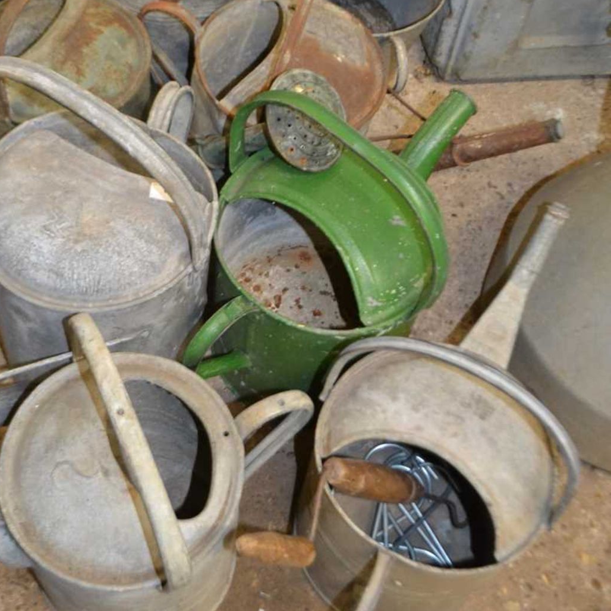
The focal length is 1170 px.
Which is closest to the camera between the spot at (36, 523) and the metal wire bundle near (418, 514)?

the spot at (36, 523)

Which is closest to the camera between the spot at (265, 510) and the spot at (102, 220)?

the spot at (102, 220)

Let me know the depth of the rusty watering can near (450, 434).

1068 mm

Estimate the real-world distance between the rusty watering can near (450, 434) and the metal wire bundle near (418, 514).

139 mm

